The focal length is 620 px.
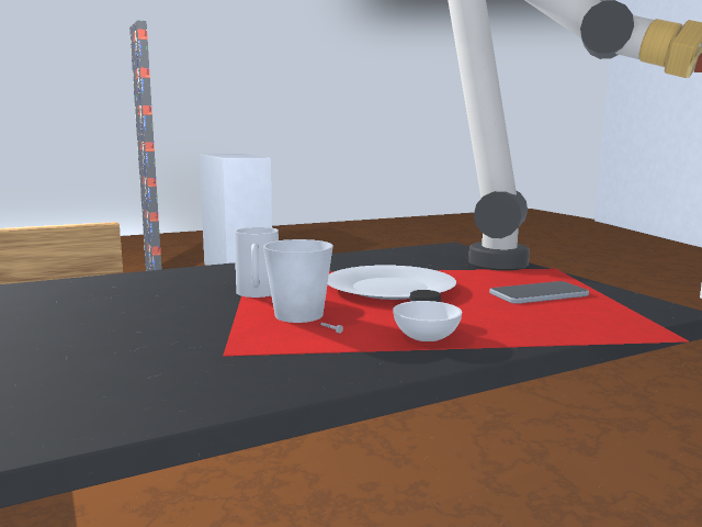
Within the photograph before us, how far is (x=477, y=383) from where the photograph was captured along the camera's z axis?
2.154 ft

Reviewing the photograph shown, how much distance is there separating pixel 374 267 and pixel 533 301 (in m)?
0.282

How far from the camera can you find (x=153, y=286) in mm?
986

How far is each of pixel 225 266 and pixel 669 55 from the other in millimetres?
828

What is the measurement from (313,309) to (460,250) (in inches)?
22.00

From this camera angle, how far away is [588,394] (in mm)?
2070

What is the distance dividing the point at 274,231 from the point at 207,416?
0.440 metres

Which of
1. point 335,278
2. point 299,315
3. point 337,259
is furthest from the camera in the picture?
point 337,259

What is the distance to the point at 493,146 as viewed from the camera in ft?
3.551

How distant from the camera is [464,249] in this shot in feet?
4.243

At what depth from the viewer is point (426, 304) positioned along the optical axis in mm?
781

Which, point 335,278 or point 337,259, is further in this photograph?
point 337,259

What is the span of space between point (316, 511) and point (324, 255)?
88.4 cm

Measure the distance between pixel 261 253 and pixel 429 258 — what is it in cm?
41.0

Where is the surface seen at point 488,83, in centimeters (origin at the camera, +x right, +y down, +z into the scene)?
(24.0, -31.3, 106.8)

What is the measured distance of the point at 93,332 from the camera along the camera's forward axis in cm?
76.7

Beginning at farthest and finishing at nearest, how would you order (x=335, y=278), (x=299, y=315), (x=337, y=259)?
(x=337, y=259)
(x=335, y=278)
(x=299, y=315)

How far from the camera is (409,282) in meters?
0.995

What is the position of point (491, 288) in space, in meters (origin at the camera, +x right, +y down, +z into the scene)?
(0.218, 0.038, 0.947)

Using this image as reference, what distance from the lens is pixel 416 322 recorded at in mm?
707

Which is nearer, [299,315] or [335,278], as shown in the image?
[299,315]

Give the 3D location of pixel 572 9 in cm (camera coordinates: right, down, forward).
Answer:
(37.3, -42.9, 103.0)
